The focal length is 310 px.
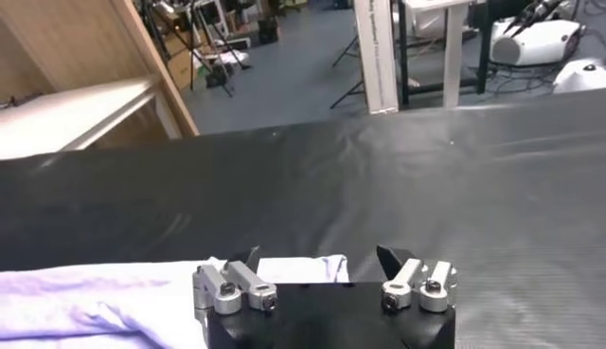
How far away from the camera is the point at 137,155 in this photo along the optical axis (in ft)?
2.044

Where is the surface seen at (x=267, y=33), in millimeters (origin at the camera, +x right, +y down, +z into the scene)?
(-606, -2343, 4993)

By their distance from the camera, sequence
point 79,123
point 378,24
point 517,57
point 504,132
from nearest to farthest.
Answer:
point 504,132
point 79,123
point 378,24
point 517,57

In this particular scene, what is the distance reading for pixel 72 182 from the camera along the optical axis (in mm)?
592

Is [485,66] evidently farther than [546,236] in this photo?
Yes

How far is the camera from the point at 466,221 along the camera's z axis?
0.313m

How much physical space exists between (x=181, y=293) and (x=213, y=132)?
8.322 ft

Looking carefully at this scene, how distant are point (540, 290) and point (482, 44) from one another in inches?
86.11

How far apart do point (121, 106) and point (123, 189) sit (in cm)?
65.1

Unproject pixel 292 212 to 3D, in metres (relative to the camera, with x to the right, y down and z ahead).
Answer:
(-0.016, 0.040, 0.384)

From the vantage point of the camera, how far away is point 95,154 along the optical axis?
26.67 inches

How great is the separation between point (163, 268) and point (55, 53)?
5.467ft

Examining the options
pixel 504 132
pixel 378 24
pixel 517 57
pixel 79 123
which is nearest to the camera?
pixel 504 132

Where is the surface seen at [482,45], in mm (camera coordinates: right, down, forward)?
(1133, -854, 1976)

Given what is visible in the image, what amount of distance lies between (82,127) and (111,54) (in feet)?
2.466

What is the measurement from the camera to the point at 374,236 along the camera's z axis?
325 millimetres

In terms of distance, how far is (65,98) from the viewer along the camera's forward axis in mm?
1258

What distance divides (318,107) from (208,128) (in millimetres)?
997

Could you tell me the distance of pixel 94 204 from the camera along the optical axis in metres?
0.510

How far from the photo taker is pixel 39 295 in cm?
35.2

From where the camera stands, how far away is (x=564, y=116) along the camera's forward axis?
1.339 feet

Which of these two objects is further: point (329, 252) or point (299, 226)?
point (299, 226)

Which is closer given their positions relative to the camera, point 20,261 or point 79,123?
point 20,261
